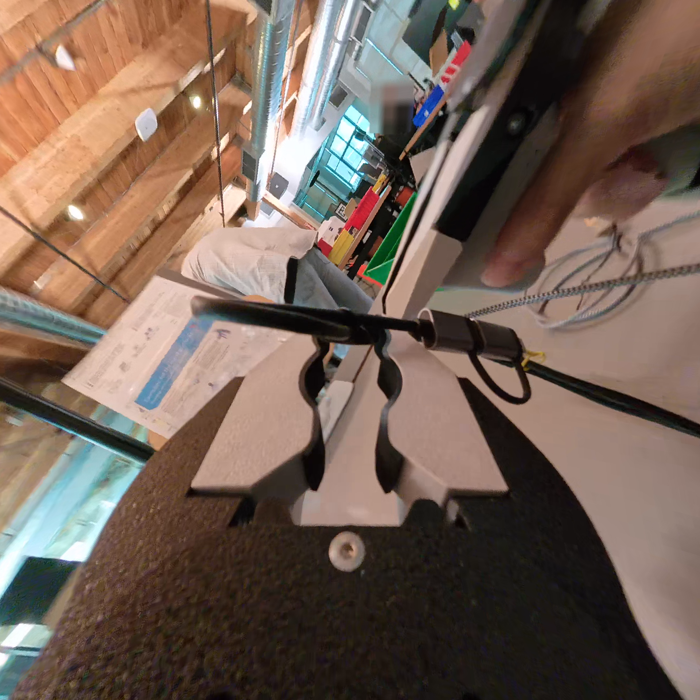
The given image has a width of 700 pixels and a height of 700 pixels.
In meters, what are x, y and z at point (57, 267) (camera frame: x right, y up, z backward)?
(-3.524, 0.990, -3.537)

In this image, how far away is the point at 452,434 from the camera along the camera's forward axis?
0.076 metres

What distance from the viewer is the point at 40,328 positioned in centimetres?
274.1

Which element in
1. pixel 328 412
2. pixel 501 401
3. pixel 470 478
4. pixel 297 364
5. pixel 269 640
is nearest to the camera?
pixel 269 640

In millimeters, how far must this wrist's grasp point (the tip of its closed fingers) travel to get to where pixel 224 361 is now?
479

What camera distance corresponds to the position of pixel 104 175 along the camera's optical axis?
3431mm

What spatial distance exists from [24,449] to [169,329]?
22.932ft

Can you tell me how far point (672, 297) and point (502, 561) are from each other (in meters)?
0.236

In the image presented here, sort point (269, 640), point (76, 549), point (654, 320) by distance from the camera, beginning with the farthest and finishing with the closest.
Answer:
point (76, 549) → point (654, 320) → point (269, 640)

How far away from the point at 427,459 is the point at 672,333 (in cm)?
20.7

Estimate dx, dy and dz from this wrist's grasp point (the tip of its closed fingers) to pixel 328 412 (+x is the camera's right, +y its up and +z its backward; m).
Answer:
(-0.047, -0.151, -0.493)

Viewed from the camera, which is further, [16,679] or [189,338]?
[16,679]

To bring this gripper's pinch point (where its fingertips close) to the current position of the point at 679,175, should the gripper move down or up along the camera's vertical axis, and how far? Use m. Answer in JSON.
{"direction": "up", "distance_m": 0.052}

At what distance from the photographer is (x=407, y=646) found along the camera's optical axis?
40mm

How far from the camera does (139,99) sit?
2.926 metres

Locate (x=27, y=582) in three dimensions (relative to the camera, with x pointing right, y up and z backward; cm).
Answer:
(-143.8, -103.8, -131.1)

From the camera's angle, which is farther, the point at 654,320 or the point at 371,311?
the point at 371,311

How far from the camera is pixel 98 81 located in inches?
108.44

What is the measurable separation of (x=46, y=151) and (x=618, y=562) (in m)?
4.194

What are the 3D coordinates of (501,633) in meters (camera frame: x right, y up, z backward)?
(0.021, -0.040, -0.041)

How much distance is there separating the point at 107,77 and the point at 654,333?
4452 millimetres

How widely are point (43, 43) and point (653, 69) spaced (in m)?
3.800

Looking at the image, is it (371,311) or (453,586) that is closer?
(453,586)

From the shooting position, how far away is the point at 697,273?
0.584 ft

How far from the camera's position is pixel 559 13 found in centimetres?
7.9

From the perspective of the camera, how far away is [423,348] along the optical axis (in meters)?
0.111

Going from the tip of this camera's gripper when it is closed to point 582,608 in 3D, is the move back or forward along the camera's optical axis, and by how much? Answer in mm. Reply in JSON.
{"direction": "back", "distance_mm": 106}
